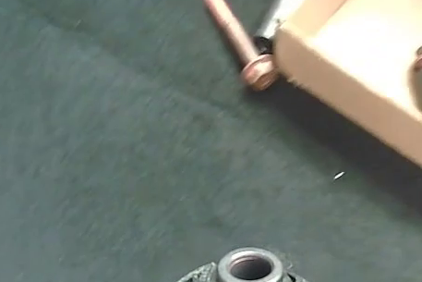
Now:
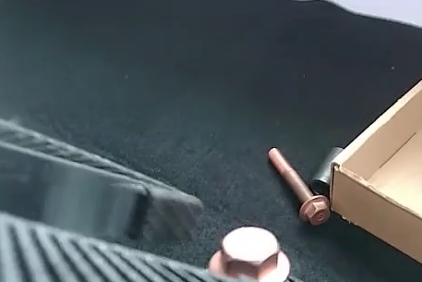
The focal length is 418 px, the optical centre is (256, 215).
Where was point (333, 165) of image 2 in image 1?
[278, 22]
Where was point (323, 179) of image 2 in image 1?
[267, 36]
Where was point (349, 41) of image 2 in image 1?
out of view
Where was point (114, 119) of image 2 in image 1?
out of view
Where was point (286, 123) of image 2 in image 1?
out of view
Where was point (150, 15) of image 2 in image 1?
out of view
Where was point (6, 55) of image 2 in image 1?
out of view
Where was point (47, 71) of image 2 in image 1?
out of view
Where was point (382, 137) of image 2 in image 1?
out of view
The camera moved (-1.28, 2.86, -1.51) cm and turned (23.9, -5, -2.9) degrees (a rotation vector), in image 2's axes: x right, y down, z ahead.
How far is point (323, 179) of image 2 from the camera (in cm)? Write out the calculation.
Match in image 1: (267, 36)
Lens distortion: small
Corrected for the turn = (267, 36) rotated by (-23.9, 5, 2.9) degrees = (306, 221)
Shift in y = 221 − 179 = 42 px
Pixels from centre = 221 − 215 = 6 px
Depth = (focal length × move down − pixels from centre × move ahead) / shift = (418 × 2.86 − 6 × (-1.51)) / 42 = (1195.48 − (-9.06)) / 42 = 1204.54 / 42 = 28.7 cm
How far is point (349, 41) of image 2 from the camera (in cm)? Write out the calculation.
Match in image 1: out of view, so can't triangulate
Depth by eye ≈ 42.2 cm
